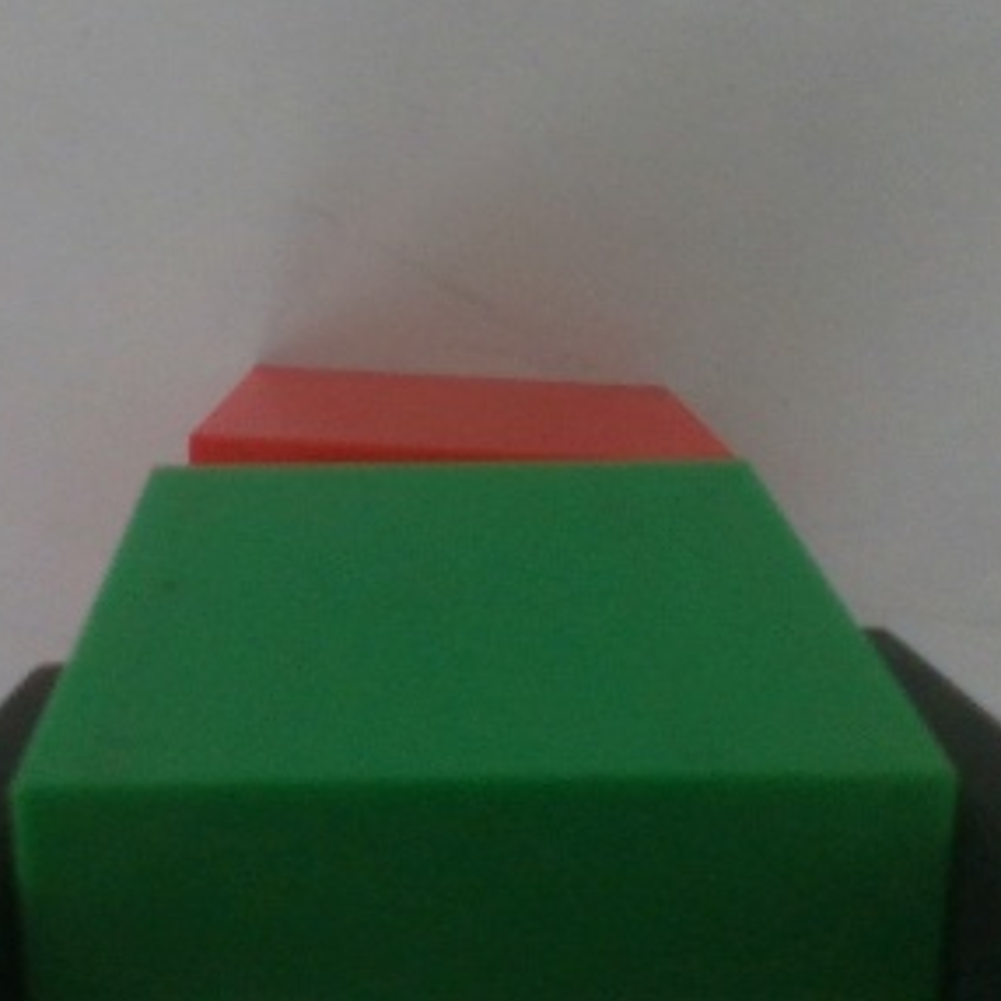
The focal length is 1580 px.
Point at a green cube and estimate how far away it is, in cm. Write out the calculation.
Position in the image: (484, 722)
Edge pixels: (40, 731), (922, 731)
Apparent span = 922 - 40 = 882 px
Physical span: about 5.2 cm
Depth = focal length * physical span / apparent span = 1580 * 5.2 / 882 = 9.3 cm
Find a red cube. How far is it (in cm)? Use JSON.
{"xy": [463, 418], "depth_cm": 17.2}
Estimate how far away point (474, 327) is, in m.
0.188
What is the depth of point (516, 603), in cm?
10.5
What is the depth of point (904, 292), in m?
0.186
